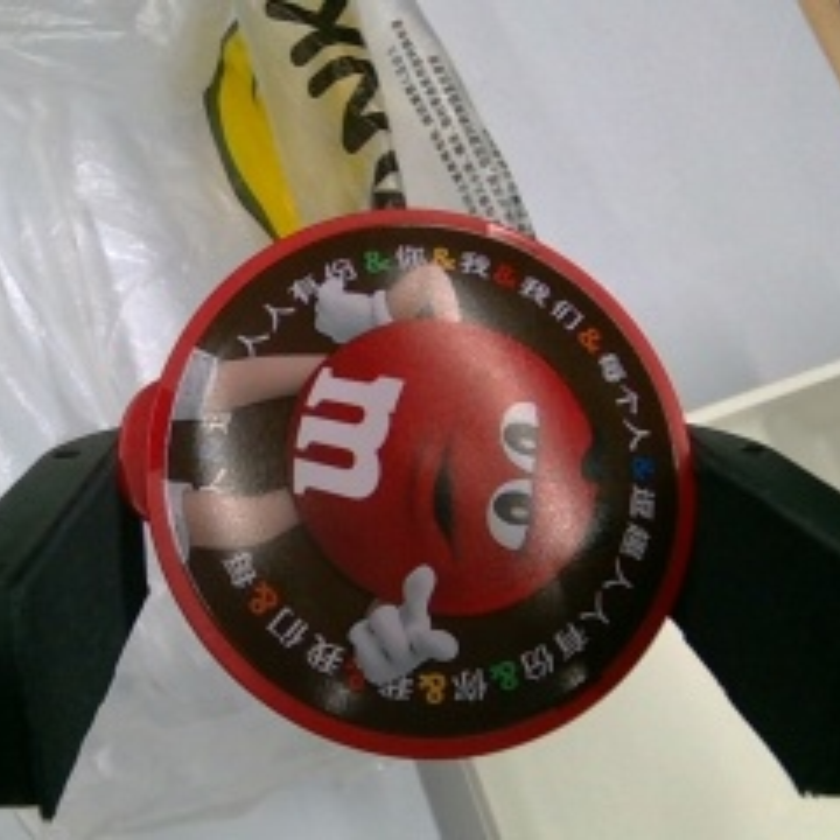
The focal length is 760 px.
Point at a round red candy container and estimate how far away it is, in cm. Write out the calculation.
Location: (418, 477)
Opposite edges: (295, 236), (542, 731)
Size in pixels = √((542 − 295)² + (731 − 236)²) = 553 px
Real size ≈ 6.1 cm
Distance from the camera = focal length × real size ÷ size in pixels = 760 × 6.1 ÷ 553 = 8.4 cm
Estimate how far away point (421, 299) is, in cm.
8.6
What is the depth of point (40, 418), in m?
0.258
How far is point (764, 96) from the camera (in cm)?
35.9
